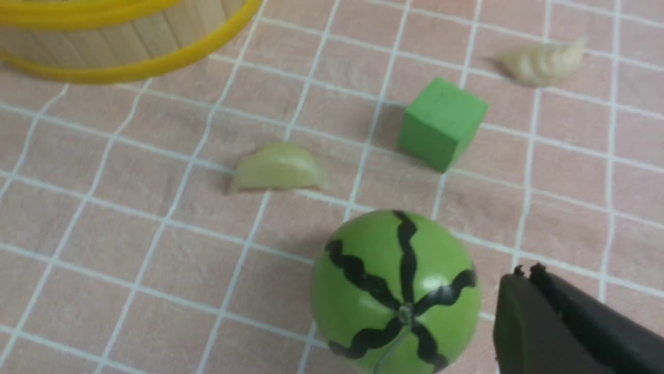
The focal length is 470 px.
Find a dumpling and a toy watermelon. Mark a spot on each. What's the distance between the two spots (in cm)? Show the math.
Dumpling: pixel (540, 65), depth ≈ 29.7 cm
Toy watermelon: pixel (397, 295), depth ≈ 18.0 cm
Offset across the image ≈ 15.8 cm
Depth offset = 29.7 − 18.0 = 11.7 cm
Distance = √(offset across the image² + depth offset²) = √(15.8² + 11.7²) = 19.7 cm
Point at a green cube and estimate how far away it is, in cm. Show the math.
Position in the image: (443, 116)
Edge pixels: (419, 157), (459, 88)
Size in the image = √((459 − 419)² + (157 − 88)²) = 80 px
Actual size ≈ 4.5 cm
Depth = focal length × actual size / size in the image = 470 × 4.5 / 80 = 26.4 cm
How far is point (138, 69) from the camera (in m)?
0.294
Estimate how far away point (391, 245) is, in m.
0.190
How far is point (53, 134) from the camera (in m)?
0.286
